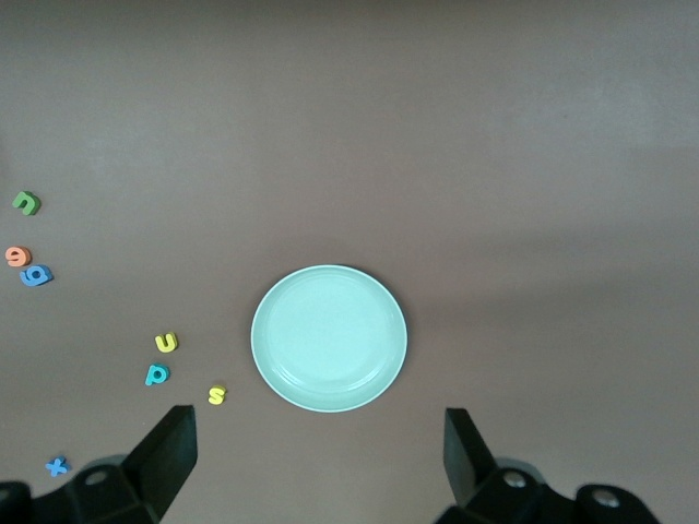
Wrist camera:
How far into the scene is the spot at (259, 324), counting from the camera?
~538 millimetres
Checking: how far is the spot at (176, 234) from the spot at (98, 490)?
~472 millimetres
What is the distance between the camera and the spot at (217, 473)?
~605 millimetres
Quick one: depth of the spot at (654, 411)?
~578 millimetres
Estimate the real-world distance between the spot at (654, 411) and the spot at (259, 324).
~552 millimetres
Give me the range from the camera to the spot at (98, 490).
~101 millimetres
